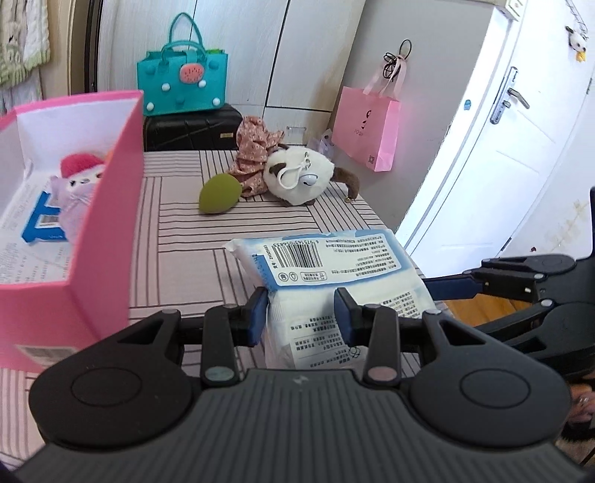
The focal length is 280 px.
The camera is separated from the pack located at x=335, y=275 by 18 centimetres.
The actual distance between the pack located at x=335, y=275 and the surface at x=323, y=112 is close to 121 centimetres.
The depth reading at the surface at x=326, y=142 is 124 centimetres.
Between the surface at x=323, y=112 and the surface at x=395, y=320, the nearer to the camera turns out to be the surface at x=395, y=320.
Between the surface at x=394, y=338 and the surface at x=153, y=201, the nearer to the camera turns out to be the surface at x=394, y=338.
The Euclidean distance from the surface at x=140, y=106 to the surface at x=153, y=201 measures 11 centimetres.
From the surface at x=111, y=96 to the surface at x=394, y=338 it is 36 centimetres.
